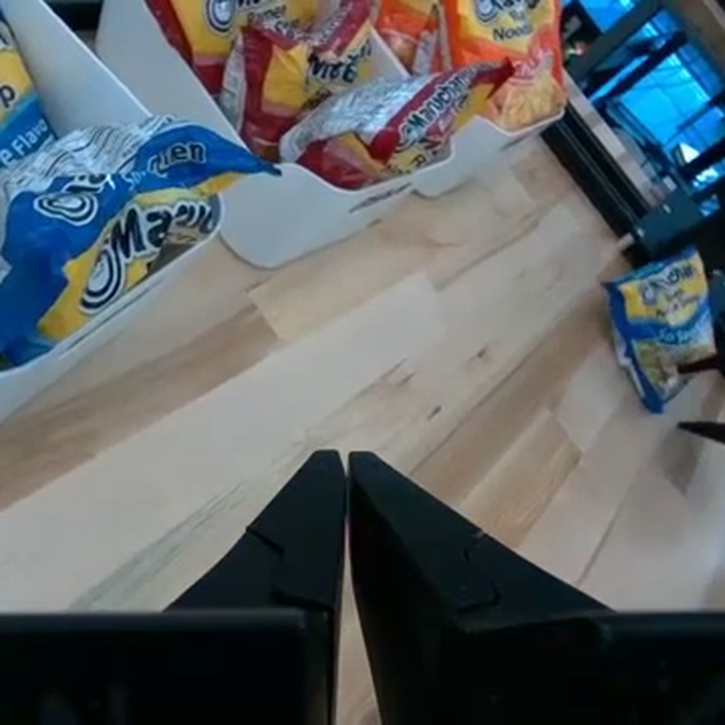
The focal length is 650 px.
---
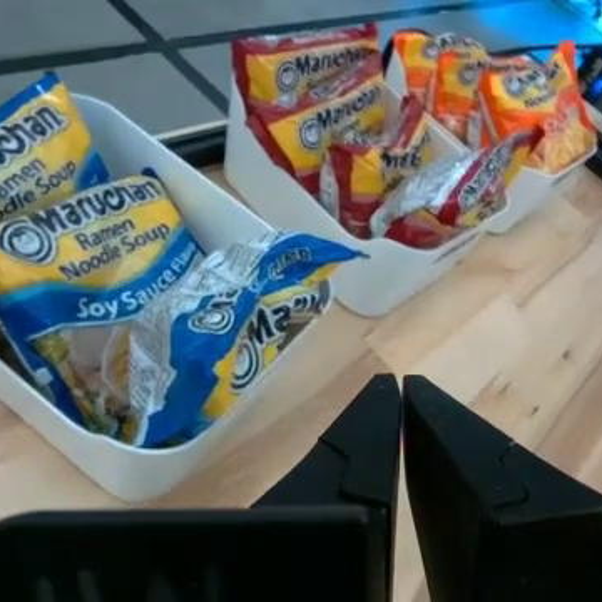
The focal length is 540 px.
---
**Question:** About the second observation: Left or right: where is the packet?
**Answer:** Left

